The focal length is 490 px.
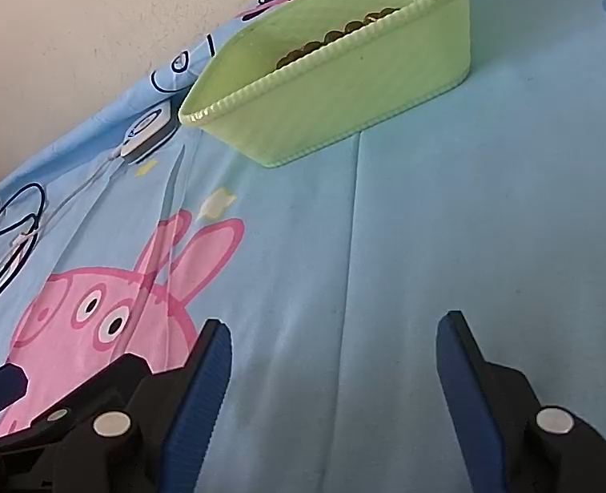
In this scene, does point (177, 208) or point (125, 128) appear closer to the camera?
point (177, 208)

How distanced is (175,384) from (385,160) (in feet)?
0.52

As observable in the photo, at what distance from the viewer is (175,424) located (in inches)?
3.26

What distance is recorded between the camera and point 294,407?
0.516ft

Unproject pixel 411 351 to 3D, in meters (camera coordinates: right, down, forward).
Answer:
(0.033, 0.033, 0.148)

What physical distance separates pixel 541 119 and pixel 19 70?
572mm

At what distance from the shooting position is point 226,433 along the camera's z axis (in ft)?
0.54

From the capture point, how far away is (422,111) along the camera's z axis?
9.27 inches

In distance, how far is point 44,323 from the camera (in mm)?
310

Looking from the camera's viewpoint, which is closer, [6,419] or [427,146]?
[427,146]

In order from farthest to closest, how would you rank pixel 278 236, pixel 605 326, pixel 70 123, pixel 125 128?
pixel 70 123
pixel 125 128
pixel 278 236
pixel 605 326

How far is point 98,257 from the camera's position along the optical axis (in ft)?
1.08

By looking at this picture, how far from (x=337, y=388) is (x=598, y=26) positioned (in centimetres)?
21.8

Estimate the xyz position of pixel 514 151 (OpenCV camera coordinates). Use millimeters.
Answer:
(84, -37, 180)

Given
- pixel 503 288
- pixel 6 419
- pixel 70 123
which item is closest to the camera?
pixel 503 288

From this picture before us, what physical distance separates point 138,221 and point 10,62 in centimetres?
35.8

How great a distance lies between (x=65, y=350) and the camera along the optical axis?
0.27 meters

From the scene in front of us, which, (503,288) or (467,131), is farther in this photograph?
(467,131)

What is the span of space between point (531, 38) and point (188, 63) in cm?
31.2

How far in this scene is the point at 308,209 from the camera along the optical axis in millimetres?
230

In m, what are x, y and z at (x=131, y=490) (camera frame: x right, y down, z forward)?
(-0.027, 0.039, 0.068)

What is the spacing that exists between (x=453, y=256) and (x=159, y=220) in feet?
0.67

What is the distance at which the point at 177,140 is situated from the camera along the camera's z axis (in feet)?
1.33
